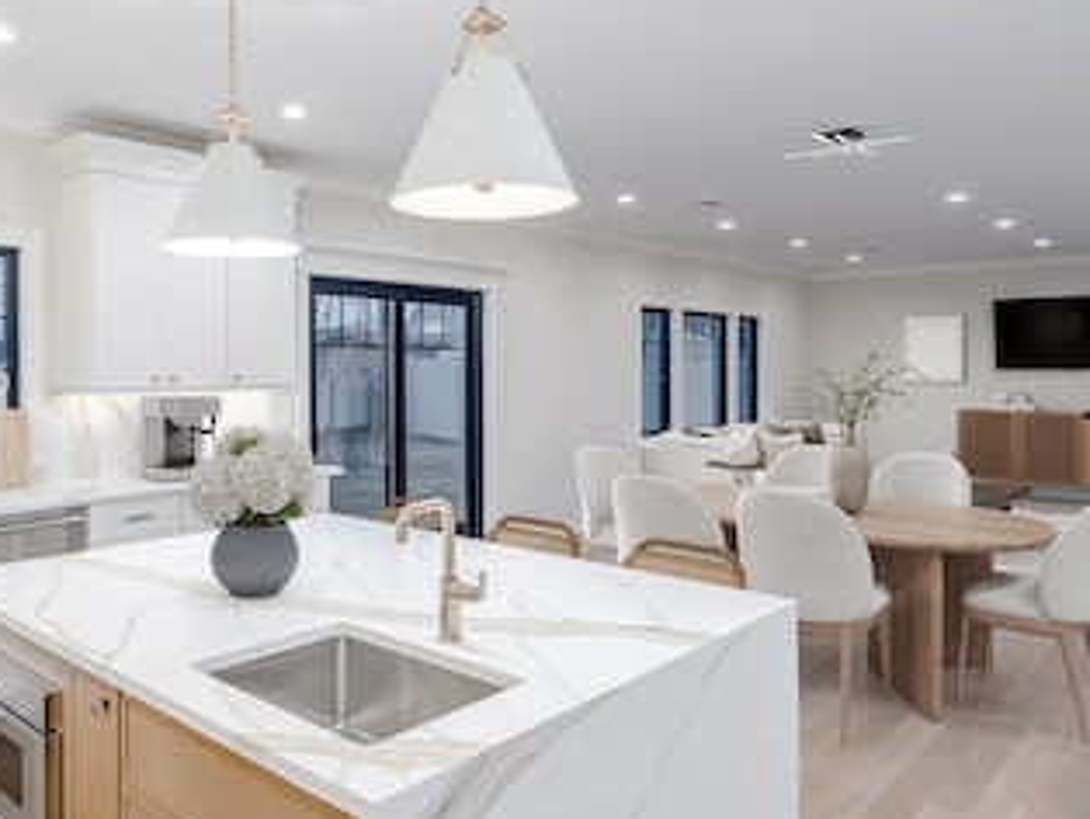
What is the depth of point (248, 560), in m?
2.121
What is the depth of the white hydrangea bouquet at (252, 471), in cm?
209.4
